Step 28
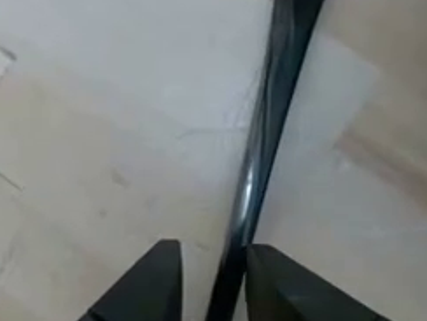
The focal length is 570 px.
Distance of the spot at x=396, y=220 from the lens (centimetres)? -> The camera sees the spot at x=396, y=220 at a depth of 12.6 centimetres.
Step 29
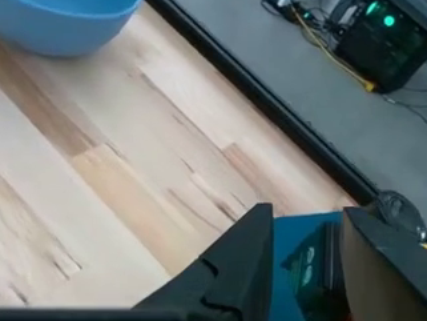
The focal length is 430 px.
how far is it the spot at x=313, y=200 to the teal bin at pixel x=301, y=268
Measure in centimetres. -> Measured in 3D, the distance from the spot at x=313, y=200 to the teal bin at pixel x=301, y=268 is 14.8 centimetres.
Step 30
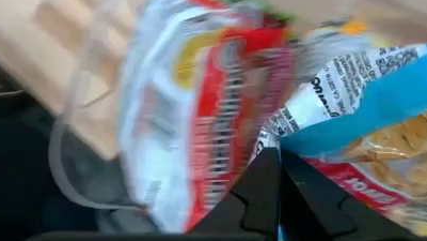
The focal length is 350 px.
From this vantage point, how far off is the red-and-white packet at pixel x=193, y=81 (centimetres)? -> The distance from the camera to the red-and-white packet at pixel x=193, y=81 is 15.2 centimetres.
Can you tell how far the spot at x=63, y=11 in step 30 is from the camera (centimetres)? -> The spot at x=63, y=11 in step 30 is at a depth of 32.5 centimetres.
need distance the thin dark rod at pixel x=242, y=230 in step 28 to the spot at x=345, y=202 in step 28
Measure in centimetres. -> The distance from the thin dark rod at pixel x=242, y=230 in step 28 to the spot at x=345, y=202 in step 28 is 2.3 centimetres.
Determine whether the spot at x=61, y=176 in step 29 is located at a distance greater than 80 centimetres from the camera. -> no
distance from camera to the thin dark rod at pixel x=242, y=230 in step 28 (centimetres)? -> From the look of it, the thin dark rod at pixel x=242, y=230 in step 28 is 12.5 centimetres from the camera.
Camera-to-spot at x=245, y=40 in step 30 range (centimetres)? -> The camera is separated from the spot at x=245, y=40 in step 30 by 14.4 centimetres.
